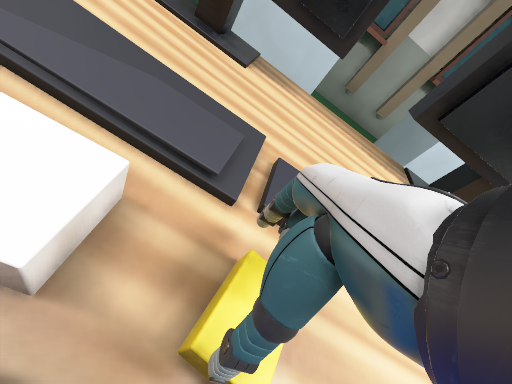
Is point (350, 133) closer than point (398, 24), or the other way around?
point (350, 133)

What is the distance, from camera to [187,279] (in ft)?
0.64

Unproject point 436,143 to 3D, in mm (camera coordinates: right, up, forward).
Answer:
(1185, 318, 1518)

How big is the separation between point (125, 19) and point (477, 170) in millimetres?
832

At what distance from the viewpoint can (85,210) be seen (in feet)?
0.47

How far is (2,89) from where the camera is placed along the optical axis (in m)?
0.21

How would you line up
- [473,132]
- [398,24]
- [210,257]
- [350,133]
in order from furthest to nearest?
1. [398,24]
2. [350,133]
3. [473,132]
4. [210,257]

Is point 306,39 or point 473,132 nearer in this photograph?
point 473,132

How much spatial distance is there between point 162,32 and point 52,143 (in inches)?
15.13

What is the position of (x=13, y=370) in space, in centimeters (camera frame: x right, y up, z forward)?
(-12.8, -9.4, 12.2)

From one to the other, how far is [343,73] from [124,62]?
3.66 m

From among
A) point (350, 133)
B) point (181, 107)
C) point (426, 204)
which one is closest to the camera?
point (426, 204)

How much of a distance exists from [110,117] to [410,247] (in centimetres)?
27.0

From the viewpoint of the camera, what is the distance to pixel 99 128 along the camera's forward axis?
9.30 inches

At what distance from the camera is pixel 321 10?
0.44 m

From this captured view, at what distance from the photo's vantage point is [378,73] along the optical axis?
3200 mm

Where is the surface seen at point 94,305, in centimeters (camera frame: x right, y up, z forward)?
(-10.8, -7.6, 15.4)

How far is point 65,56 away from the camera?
24.3 centimetres

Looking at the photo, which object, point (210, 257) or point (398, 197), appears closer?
point (398, 197)

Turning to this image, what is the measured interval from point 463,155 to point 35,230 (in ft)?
2.54

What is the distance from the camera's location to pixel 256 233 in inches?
10.38

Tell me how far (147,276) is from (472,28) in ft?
13.20

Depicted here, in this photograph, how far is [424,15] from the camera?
265.7cm
